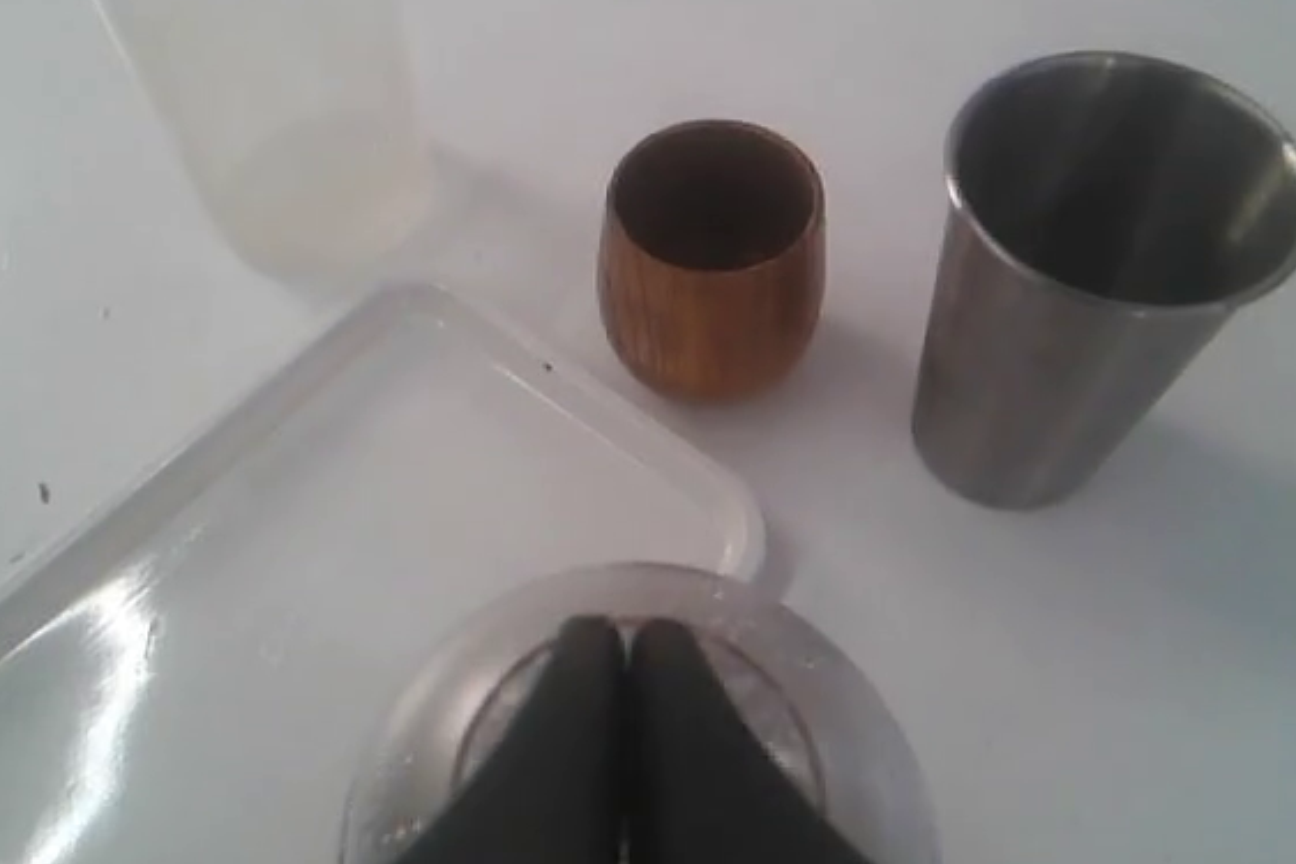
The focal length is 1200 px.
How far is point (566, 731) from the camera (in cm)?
9.8
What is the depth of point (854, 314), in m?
0.430
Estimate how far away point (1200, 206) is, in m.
0.333
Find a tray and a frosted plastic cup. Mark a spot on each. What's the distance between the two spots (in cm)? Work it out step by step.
Tray: at (294, 600), depth ≈ 36.7 cm
Frosted plastic cup: at (270, 104), depth ≈ 38.6 cm
Gap in the image plane ≈ 15.7 cm
Depth gap = 38.6 - 36.7 = 1.9 cm
Total distance = sqrt(gap in the image plane^2 + depth gap^2) = sqrt(15.7^2 + 1.9^2) = 15.8 cm
